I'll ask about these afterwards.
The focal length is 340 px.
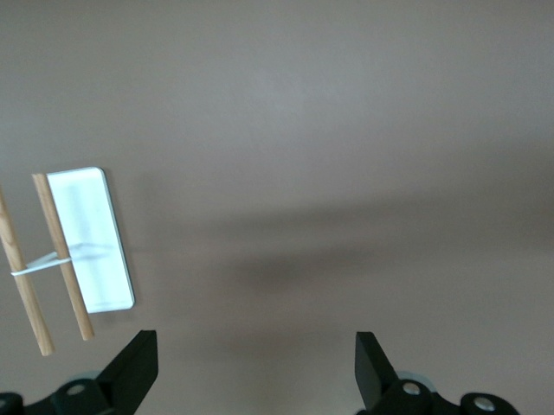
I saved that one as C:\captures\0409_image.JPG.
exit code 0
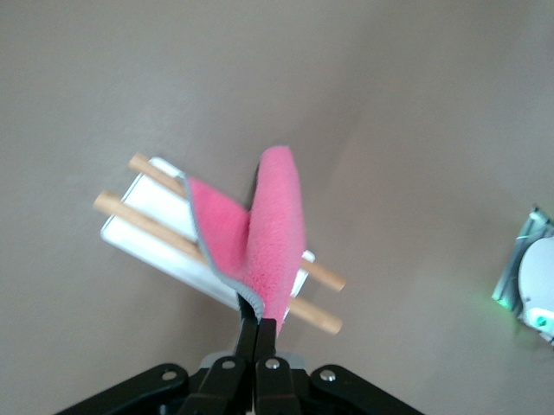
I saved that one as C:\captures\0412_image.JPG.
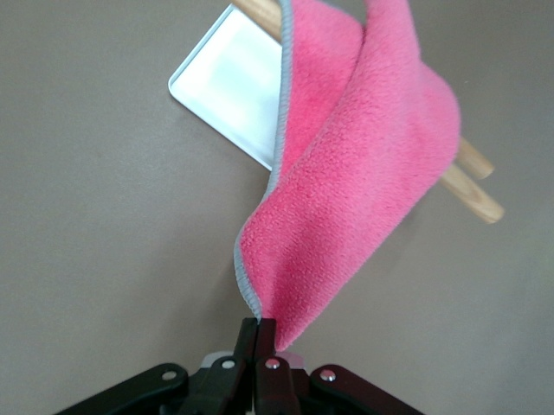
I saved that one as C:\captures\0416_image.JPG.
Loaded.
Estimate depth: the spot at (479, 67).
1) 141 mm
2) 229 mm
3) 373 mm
3
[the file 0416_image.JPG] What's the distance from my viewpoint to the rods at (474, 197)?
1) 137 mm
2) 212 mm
2
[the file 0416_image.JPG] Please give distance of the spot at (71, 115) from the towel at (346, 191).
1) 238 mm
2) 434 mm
1
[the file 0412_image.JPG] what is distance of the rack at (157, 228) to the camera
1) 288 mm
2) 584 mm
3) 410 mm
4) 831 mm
1
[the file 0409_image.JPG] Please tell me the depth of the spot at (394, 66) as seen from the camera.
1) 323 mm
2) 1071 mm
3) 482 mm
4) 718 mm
3
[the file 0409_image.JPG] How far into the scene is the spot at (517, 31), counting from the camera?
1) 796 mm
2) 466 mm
2
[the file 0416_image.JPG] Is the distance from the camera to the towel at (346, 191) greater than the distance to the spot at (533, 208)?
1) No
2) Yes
1
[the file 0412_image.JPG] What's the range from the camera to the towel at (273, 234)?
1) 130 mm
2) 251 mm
2
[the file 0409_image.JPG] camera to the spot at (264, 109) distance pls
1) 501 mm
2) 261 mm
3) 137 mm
1
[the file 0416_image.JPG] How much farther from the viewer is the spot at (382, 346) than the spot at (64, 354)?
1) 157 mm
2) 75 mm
2
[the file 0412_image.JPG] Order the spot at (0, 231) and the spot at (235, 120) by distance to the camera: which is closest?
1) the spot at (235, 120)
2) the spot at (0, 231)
2
